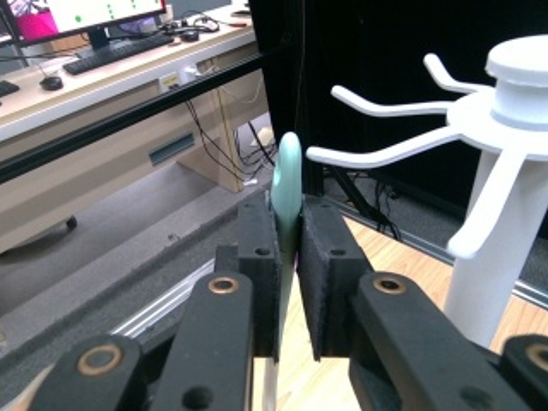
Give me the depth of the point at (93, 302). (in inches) about 53.7 in
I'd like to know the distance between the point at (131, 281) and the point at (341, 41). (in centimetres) about 120.1 cm
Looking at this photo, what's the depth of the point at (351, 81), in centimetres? about 143.4 cm
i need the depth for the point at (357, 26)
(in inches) about 51.1 in
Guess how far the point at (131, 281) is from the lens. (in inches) about 56.3 in
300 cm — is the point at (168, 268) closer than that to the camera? yep
